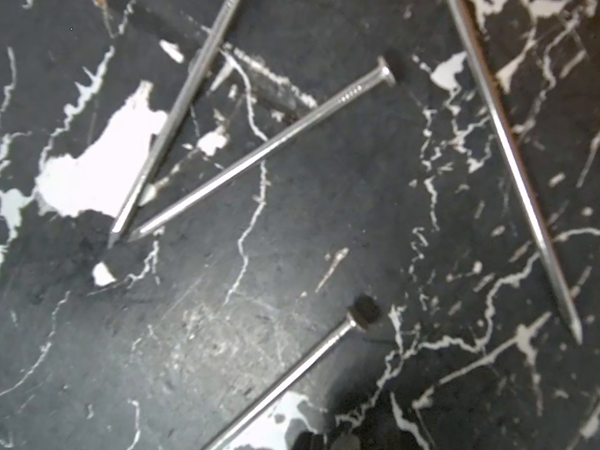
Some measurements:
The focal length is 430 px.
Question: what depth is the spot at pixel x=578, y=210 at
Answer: ~8 centimetres

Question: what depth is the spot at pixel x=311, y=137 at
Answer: ~10 centimetres

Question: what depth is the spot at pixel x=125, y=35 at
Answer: ~11 centimetres

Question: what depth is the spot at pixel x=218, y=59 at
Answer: ~11 centimetres

